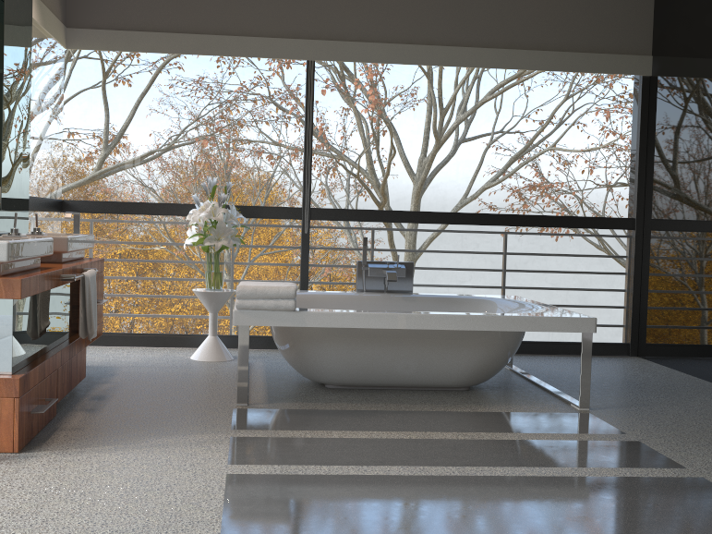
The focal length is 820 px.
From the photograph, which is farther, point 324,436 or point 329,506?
point 324,436

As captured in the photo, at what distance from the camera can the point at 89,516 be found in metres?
2.61

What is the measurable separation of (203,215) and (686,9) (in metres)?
3.71

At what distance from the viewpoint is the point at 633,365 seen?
611 cm

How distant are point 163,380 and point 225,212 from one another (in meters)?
1.25

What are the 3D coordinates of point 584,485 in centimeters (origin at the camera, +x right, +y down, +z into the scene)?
(87, 83, 319)

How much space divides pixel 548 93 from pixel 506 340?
445cm

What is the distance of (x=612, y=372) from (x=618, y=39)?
2.57m

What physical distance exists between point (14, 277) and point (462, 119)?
16607mm

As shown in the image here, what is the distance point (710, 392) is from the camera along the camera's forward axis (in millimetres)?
5190

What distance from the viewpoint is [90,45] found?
19.2 feet

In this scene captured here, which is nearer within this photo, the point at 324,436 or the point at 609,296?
the point at 324,436

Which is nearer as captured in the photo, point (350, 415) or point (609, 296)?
point (350, 415)

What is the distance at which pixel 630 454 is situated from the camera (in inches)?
144

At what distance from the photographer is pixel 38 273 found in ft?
11.6

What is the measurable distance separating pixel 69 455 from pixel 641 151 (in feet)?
16.2

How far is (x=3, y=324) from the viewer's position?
3.28 meters

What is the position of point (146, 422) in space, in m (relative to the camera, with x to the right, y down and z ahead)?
(-0.99, 0.74, 3.84)

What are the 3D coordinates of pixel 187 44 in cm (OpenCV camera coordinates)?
(-125, -164, 595)

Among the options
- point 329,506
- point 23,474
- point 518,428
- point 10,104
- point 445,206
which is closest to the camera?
point 329,506

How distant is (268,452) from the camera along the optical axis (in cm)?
344

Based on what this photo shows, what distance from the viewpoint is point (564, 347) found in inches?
255

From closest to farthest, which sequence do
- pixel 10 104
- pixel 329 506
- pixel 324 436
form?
1. pixel 329 506
2. pixel 324 436
3. pixel 10 104
